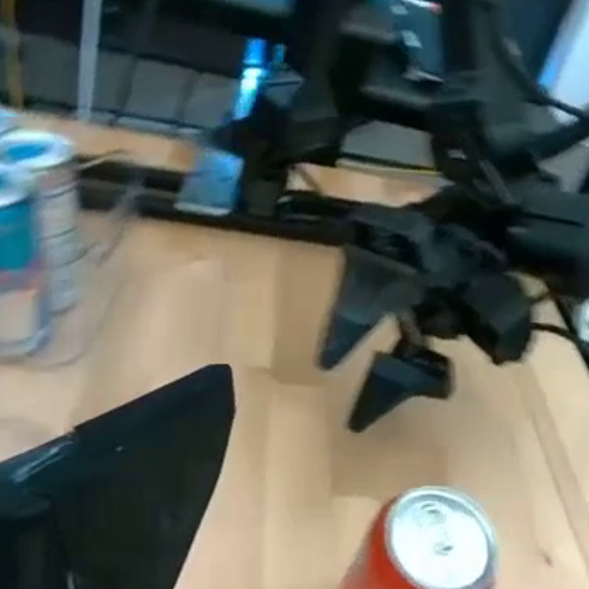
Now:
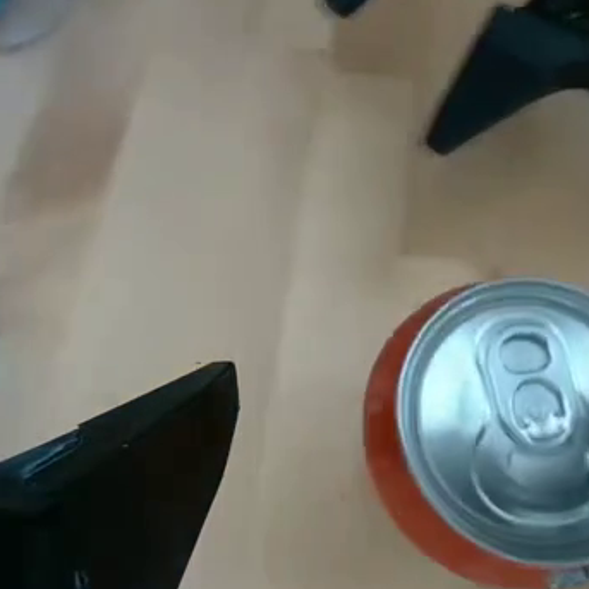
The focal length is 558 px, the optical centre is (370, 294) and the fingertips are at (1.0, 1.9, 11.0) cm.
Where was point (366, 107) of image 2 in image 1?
[299, 404]
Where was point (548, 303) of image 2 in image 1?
[446, 495]
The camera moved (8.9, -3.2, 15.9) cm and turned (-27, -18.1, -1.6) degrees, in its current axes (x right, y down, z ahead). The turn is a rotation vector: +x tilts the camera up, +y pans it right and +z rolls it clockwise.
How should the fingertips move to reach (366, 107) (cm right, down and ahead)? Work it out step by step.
In image 1: (299, 404)
Lens distortion: small
Without the rotation = (299, 404) rotated by (27, 18.1, 1.6) degrees = (481, 133)
Disparity in x = 481 - 366 = 115 px
Pixels from centre = 481 - 370 = 111 px
Depth = (focal length · move right - pixels from centre · move ahead) / disparity = (558 · 8.9 - 111 · 15.9) / 115 = (4966.2 - 1764.9) / 115 = 3201.3 / 115 = 27.8 cm
Right of the camera = (x - centre x) · depth / focal length = (366 - 370) · 27.8 / 558 = -0.2 cm
Down from the camera = (y - centre y) · depth / focal length = (107 - 294) · 27.8 / 558 = -9.3 cm
From the fingertips = (right, down, depth) - fingertips = (-0.2, -9.3, 27.8) - (1.0, 1.9, 11.0) = (-1.2, -11.2, 16.8) cm
Between the fingers? no
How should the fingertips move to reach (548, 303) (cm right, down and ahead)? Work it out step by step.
In image 1: (446, 495)
Lens distortion: small
Without the rotation = (446, 495) rotated by (27, 18.1, 1.6) degrees = (631, 232)
Disparity in x = 631 - 548 = 83 px
Pixels from centre = 631 - 370 = 261 px
Depth = (focal length · move right - pixels from centre · move ahead) / disparity = (558 · 8.9 - 261 · 15.9) / 83 = (4966.2 - 4149.9) / 83 = 816.3 / 83 = 9.8 cm
Right of the camera = (x - centre x) · depth / focal length = (548 - 370) · 9.8 / 558 = 3.1 cm
Down from the camera = (y - centre y) · depth / focal length = (303 - 294) · 9.8 / 558 = 0.2 cm
From the fingertips = (right, down, depth) - fingertips = (3.1, 0.2, 9.8) - (1.0, 1.9, 11.0) = (2.1, -1.7, -1.2) cm
Between the fingers? no
